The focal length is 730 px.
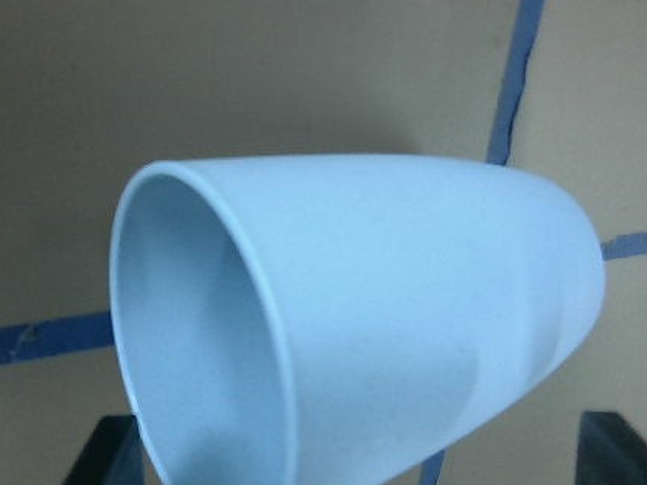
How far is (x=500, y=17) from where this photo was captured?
0.218 meters

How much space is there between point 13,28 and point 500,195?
0.373 ft

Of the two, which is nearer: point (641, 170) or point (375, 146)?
point (375, 146)

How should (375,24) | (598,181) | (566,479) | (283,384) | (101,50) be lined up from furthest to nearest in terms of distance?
1. (566,479)
2. (598,181)
3. (375,24)
4. (101,50)
5. (283,384)

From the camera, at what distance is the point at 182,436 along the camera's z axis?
170 millimetres

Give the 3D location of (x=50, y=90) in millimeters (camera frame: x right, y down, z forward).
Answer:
(-60, -33, 160)

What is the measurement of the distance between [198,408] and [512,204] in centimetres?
8.9

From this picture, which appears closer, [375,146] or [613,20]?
[375,146]

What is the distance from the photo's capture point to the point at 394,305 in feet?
0.449

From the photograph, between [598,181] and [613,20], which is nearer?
[613,20]

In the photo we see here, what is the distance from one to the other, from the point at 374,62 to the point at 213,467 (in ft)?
0.372

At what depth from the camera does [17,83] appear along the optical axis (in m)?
0.156

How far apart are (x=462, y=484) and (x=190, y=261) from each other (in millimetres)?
178

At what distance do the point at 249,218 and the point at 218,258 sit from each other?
51 millimetres

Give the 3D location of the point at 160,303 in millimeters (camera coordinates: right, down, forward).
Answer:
(-39, 15, 172)

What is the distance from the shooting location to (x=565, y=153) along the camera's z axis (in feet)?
0.833

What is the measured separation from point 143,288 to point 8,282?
0.107 feet

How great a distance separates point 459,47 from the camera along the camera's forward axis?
21.4cm

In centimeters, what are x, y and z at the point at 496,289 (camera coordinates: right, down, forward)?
(3.7, 1.0, 15.7)

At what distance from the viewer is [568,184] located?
26.1cm

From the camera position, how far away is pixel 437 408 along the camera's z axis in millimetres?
148

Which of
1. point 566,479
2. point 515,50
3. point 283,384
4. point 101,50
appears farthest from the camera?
point 566,479

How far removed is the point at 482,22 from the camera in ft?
0.706
